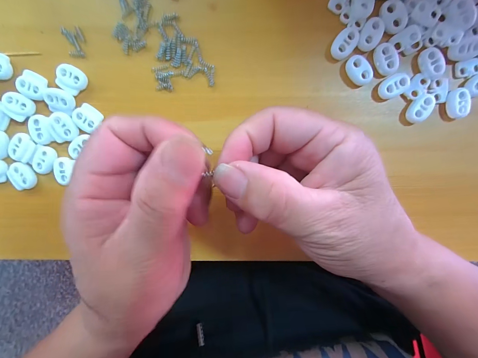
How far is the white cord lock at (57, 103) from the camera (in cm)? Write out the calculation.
Endpoints: (44, 101), (75, 101)
Physical size ≈ 2.3 cm
Size in the image = 75 - 44 = 31 px
Focal length ≈ 230 px
Distance from the camera = focal length * physical size / size in the image = 230 * 2.3 / 31 = 17.1 cm
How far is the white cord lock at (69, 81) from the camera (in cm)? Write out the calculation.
Endpoints: (55, 69), (86, 87)
Physical size ≈ 2.7 cm
Size in the image = sqrt((86 - 55)^2 + (87 - 69)^2) = 36 px
Distance from the camera = focal length * physical size / size in the image = 230 * 2.7 / 36 = 17.2 cm
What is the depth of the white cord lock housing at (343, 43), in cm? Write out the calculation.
Endpoints: (356, 28), (333, 58)
Physical size ≈ 2.8 cm
Size in the image = sqrt((356 - 333)^2 + (58 - 28)^2) = 38 px
Distance from the camera = focal length * physical size / size in the image = 230 * 2.8 / 38 = 16.9 cm
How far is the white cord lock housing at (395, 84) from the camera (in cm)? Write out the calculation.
Endpoints: (378, 94), (409, 77)
Physical size ≈ 2.7 cm
Size in the image = sqrt((409 - 378)^2 + (94 - 77)^2) = 35 px
Distance from the camera = focal length * physical size / size in the image = 230 * 2.7 / 35 = 17.7 cm
